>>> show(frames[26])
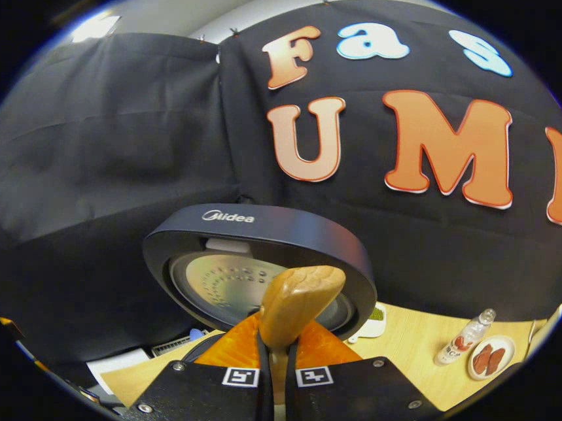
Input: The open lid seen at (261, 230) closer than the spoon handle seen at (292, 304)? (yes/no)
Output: no
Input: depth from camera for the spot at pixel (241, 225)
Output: 12.4 cm
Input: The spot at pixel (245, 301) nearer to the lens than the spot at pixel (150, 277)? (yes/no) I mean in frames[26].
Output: yes
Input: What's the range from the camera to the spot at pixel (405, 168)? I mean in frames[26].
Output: 46.8 cm
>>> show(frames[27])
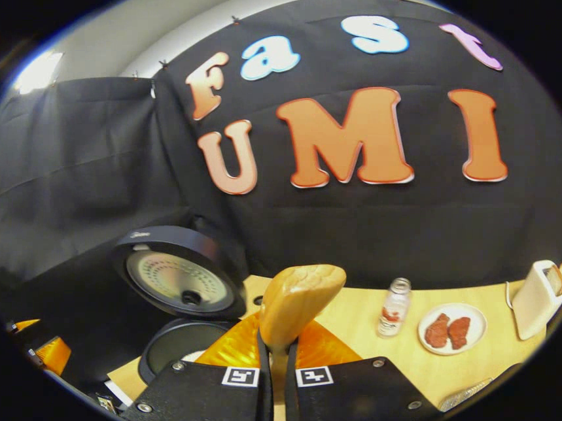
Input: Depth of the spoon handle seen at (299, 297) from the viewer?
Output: 8.2 cm
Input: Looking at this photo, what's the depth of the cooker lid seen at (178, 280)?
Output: 30.7 cm
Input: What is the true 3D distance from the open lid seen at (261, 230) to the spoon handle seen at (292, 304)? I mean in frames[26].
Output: 5.2 cm
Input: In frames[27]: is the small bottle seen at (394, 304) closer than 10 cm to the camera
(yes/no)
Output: no
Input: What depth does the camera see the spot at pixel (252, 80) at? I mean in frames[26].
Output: 70.5 cm
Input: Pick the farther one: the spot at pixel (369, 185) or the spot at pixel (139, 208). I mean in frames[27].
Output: the spot at pixel (139, 208)
